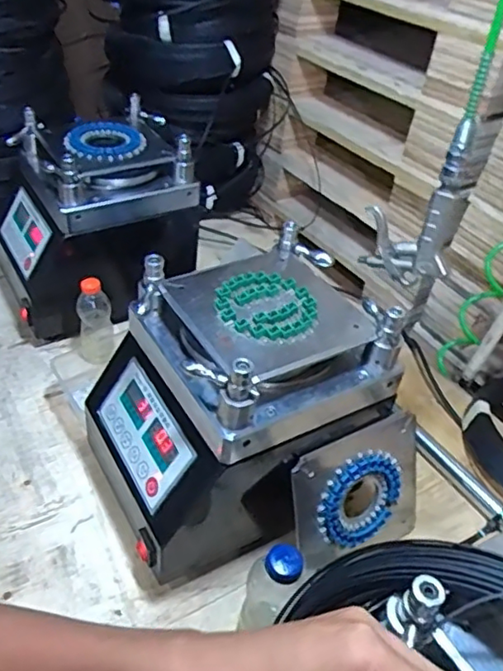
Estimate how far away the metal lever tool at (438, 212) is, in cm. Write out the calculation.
Opposite edges: (464, 117), (410, 286)
Real span parallel to the image plane: about 18.0 cm
Apparent span = sqrt((464 - 410)^2 + (286 - 117)^2) = 177 px
Focal length: about 590 px
Depth = focal length * real span / apparent span = 590 * 18.0 / 177 = 60.0 cm
